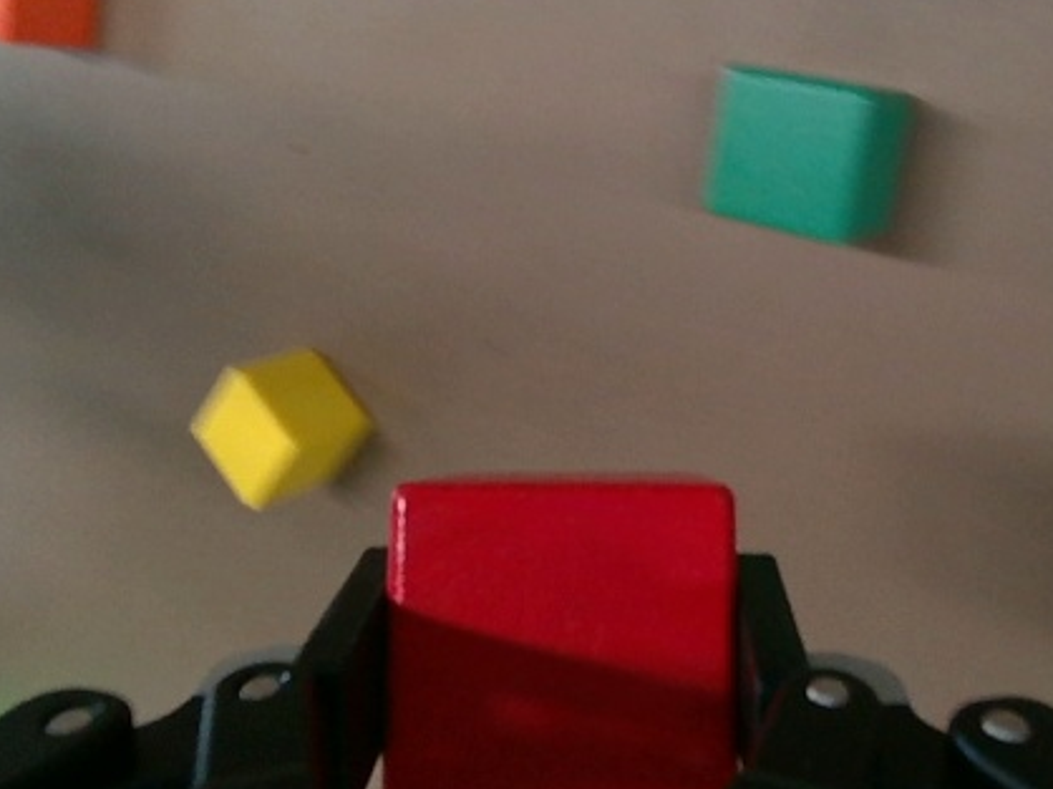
Which side of the yellow cube seen at 278,424 is the inner side, facing the green cube seen at 804,147, in the image, right or left?
Answer: Right.
With image x growing to the right, if the target is the green cube seen at 804,147 and the gripper is at the yellow cube seen at 278,424, is the error (target x minus gripper x) negative or positive?
Answer: Positive.
